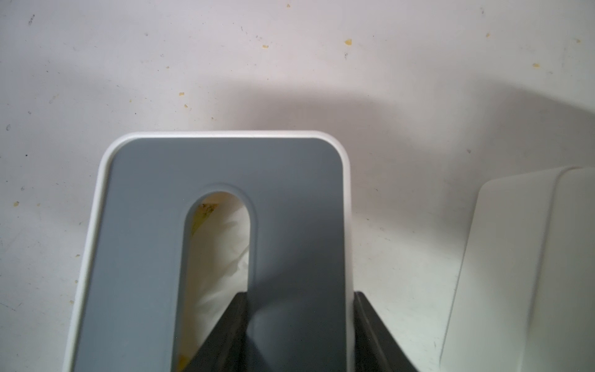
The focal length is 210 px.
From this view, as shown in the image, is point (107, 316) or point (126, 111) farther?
point (126, 111)

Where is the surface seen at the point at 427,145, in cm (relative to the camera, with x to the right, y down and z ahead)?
(12.5, -3.5, 20.2)

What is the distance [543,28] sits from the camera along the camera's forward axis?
21.8 cm

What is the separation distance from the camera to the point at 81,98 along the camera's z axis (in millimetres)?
206

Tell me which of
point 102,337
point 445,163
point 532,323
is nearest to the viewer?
point 102,337

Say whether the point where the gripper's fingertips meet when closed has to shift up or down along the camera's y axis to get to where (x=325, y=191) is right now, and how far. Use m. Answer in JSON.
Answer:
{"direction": "up", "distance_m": 0.047}

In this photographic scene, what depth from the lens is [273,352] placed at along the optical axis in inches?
3.21

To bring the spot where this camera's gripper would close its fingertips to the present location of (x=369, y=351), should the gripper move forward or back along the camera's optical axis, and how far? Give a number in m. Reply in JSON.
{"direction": "back", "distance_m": 0.026}

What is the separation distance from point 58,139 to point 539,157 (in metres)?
0.47

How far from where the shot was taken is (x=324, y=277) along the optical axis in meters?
0.09

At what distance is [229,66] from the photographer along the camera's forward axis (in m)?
0.21

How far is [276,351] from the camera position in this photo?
8.2cm

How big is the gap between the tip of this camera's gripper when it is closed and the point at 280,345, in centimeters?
1.8

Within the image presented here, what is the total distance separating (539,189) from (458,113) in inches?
3.67

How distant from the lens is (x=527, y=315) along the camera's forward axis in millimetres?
128

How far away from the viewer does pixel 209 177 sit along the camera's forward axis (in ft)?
0.32

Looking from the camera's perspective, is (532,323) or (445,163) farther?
(445,163)

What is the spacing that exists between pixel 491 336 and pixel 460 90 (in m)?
0.20

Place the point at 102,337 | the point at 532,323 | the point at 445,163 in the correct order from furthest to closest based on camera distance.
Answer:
the point at 445,163 > the point at 532,323 > the point at 102,337

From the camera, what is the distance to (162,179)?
0.10m

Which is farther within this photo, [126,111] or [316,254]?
[126,111]

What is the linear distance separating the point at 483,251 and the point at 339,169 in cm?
16.3

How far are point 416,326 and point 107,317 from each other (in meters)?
0.22

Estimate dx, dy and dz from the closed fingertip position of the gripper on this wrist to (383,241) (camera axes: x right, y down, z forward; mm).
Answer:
(77, -2, 96)

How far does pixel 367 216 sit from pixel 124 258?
17.4 centimetres

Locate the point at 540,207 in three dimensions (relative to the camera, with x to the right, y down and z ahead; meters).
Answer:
(0.163, 0.015, 0.140)

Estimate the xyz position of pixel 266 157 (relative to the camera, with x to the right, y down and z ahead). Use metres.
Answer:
(-0.015, -0.012, 0.098)
